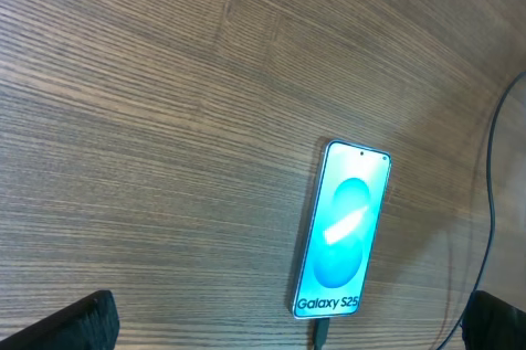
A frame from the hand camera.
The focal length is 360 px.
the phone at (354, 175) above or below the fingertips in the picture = above
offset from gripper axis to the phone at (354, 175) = 49 millimetres right, 50 millimetres down
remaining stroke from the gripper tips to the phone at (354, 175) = 194 millimetres
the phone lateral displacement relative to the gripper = 49 millimetres right
